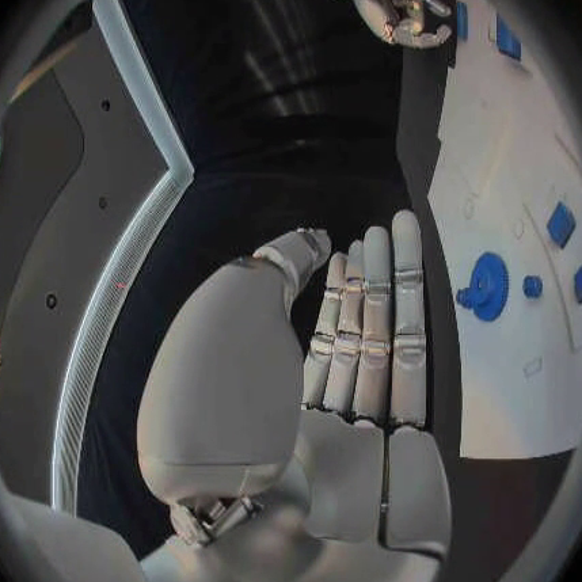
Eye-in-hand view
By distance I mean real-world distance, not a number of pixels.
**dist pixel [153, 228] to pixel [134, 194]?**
Looks like 30 centimeters.

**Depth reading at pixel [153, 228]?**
Somewhere near 119 centimeters.

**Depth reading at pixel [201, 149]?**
It's 144 centimeters away.

